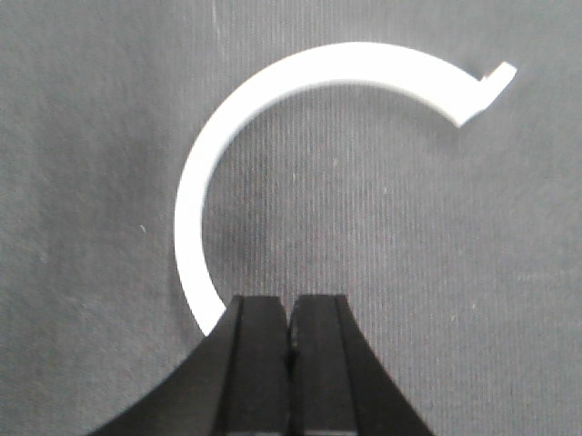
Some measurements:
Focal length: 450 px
I want to know how far the point near (241, 95) is from the camera. I need it in millimeters. Number only.
209
i need the depth for point (495, 136)
I need it in millimeters. Number only.
228
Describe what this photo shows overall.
A white, curved, C-shaped object lies on a dark grey, speckled surface, with a short piece sticking out at one end. Dark gripper fingers come in from the bottom of the picture and cover part of the curve.
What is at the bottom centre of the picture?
Dark gripper fingers
From this vantage point, how far off is point (428, 88)? I need it in millimeters. Number only.
215
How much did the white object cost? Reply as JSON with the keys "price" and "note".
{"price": null, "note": "The photo doesn't show what the white object cost, so I can't tell."}
Would point (555, 83) be farther from the viewpoint than point (63, 266)? Answer yes or no.
yes
